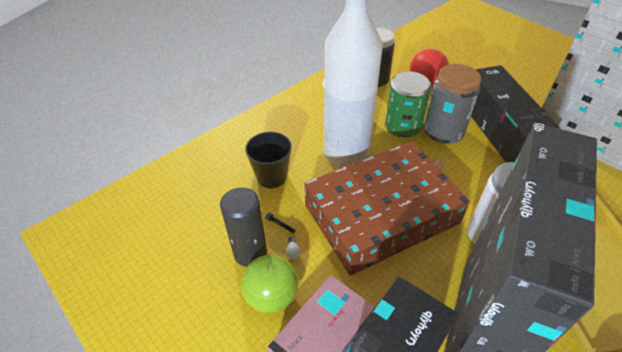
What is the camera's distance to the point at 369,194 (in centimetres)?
68.8

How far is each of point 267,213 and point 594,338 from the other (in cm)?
50.5

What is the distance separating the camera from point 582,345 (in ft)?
1.89

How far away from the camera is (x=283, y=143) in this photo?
76.9 centimetres

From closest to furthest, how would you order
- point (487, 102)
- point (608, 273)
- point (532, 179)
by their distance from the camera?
point (532, 179) < point (608, 273) < point (487, 102)

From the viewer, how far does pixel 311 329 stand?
545 mm

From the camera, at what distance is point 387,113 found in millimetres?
852

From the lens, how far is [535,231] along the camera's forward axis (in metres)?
0.36

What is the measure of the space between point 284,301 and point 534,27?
3.278 ft

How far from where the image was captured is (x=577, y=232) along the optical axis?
1.182 feet

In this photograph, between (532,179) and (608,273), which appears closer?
(532,179)

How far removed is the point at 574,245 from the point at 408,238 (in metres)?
0.32

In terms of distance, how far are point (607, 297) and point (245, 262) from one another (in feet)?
1.75

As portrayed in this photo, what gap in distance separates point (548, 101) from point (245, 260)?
24.82 inches

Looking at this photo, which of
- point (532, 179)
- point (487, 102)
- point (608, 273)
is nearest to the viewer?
point (532, 179)

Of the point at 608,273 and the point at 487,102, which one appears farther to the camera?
the point at 487,102

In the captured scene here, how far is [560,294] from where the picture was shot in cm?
32.6

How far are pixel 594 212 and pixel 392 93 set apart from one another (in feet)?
1.56

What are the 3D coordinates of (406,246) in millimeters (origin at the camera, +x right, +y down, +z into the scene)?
(150, 112, 684)

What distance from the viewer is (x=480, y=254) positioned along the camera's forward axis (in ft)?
1.76

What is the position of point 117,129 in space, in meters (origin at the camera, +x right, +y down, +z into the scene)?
(-0.899, -0.216, 2.047)

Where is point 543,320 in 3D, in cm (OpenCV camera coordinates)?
(19.2, 12.0, 35.7)
